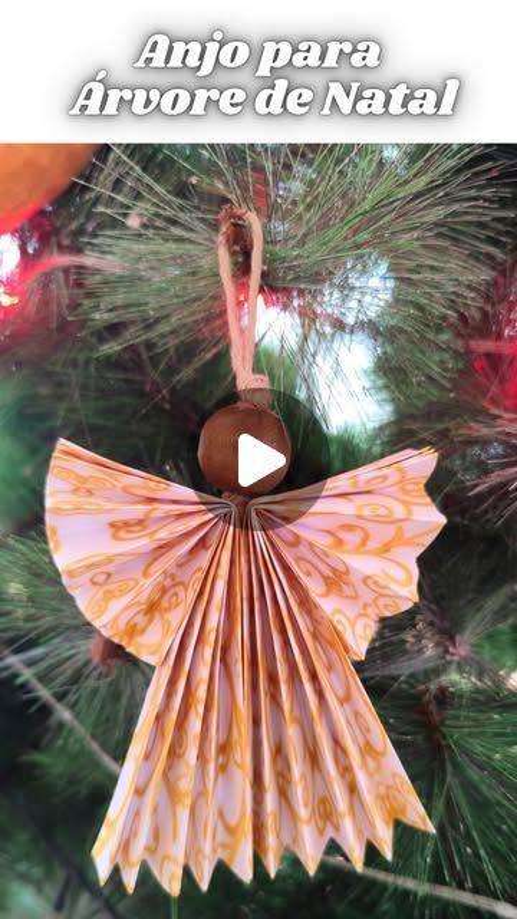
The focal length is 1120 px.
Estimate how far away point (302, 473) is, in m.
0.274
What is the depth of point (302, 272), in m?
0.269
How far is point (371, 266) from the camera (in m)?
0.271
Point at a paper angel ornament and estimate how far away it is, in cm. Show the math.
Location: (247, 644)
Edge pixels: (241, 213), (247, 879)
Span in the image = sqrt((247 - 241)^2 + (879 - 213)^2) = 666 px
Physical span ≈ 14.9 cm
Depth = focal length * physical span / span in the image = 1120 * 14.9 / 666 = 25.1 cm
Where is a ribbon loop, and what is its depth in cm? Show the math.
Location: (250, 318)
Edge pixels: (236, 207), (246, 388)
Span in the image = sqrt((246 - 236)^2 + (388 - 207)^2) = 181 px
Physical span ≈ 4.1 cm
Depth = focal length * physical span / span in the image = 1120 * 4.1 / 181 = 25.4 cm
